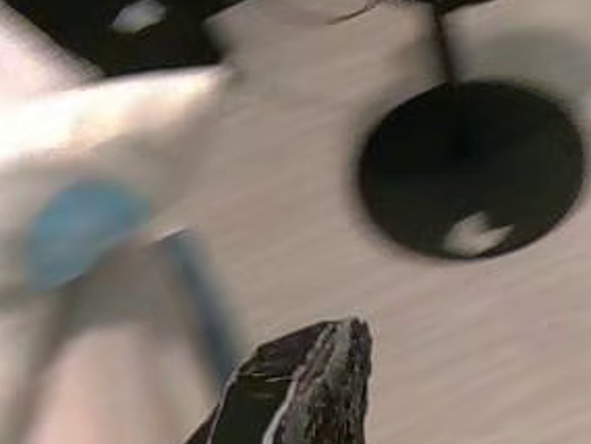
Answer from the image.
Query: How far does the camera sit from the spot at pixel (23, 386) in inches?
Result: about 19.7 in
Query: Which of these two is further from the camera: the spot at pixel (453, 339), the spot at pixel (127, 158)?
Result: the spot at pixel (453, 339)
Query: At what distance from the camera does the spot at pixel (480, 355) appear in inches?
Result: about 35.6 in
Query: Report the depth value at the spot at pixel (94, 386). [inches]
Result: about 20.8 in
